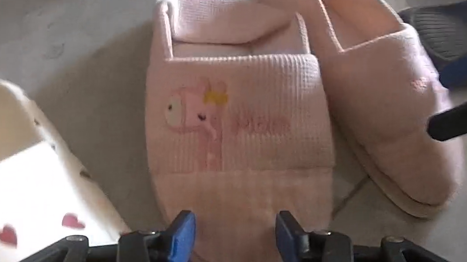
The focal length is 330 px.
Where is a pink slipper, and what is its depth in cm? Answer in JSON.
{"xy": [241, 146], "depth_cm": 17.2}
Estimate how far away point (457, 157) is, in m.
0.190
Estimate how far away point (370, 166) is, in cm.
21.7
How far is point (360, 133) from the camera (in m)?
0.214
